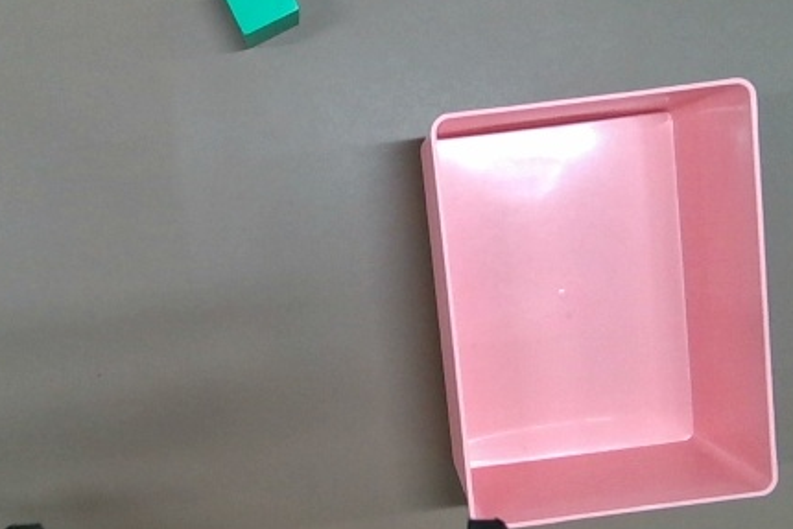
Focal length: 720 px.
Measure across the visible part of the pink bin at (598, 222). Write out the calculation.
Actual span ≈ 25.3 cm
Opposite edges: (441, 321), (764, 288)
Span in the image = √((764 - 441)² + (321 - 288)²) = 325 px
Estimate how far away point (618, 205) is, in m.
0.63
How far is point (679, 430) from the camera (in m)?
0.65
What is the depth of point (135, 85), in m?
0.61
